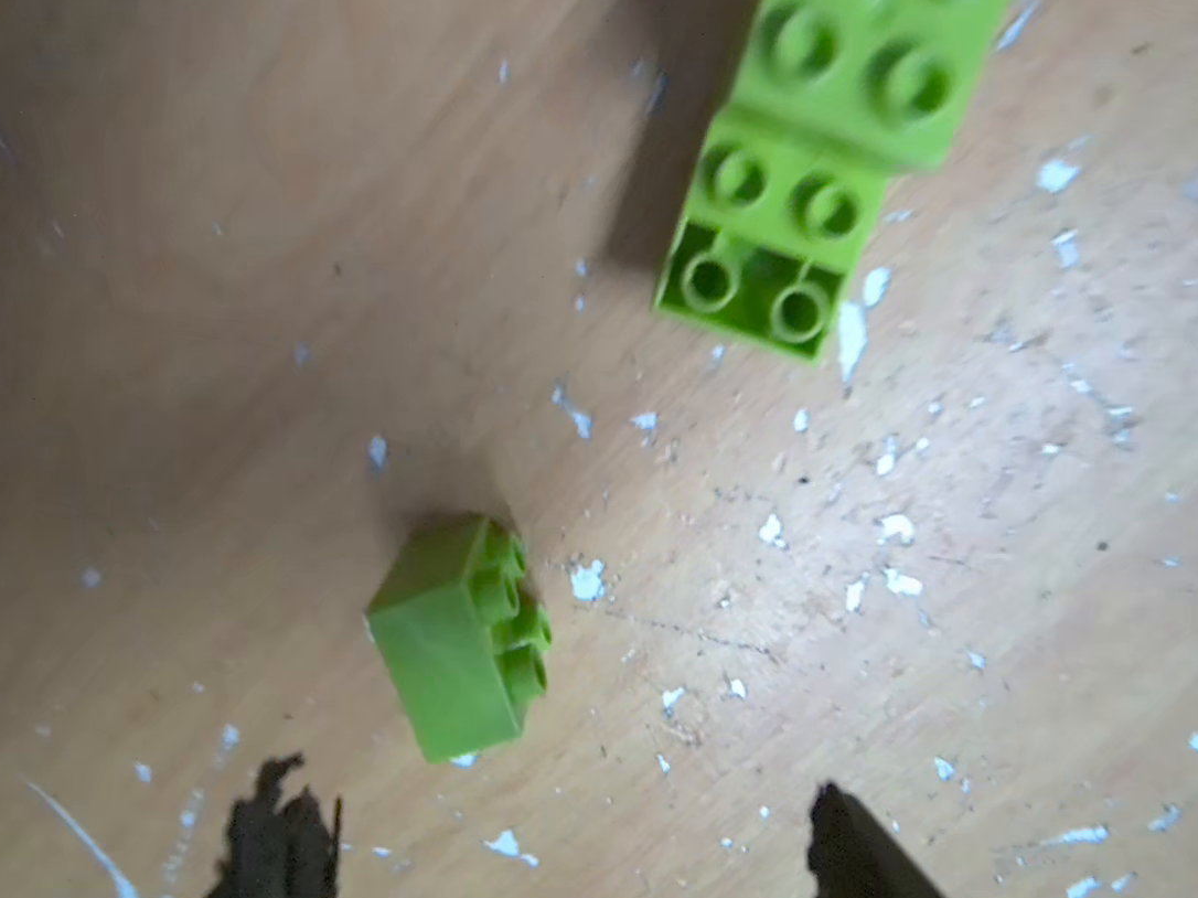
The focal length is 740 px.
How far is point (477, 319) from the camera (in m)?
0.152
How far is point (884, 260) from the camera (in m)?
0.146
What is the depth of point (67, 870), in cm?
18.9
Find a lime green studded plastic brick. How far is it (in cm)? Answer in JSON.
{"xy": [459, 630], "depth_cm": 13.7}
